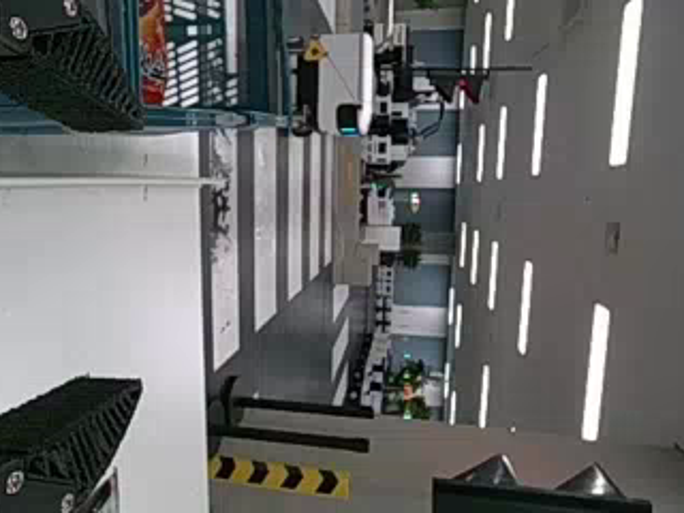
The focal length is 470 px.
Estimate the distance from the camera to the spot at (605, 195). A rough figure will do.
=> ~405 cm
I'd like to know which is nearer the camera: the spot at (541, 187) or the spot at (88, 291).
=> the spot at (88, 291)
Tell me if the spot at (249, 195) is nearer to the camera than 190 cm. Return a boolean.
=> false
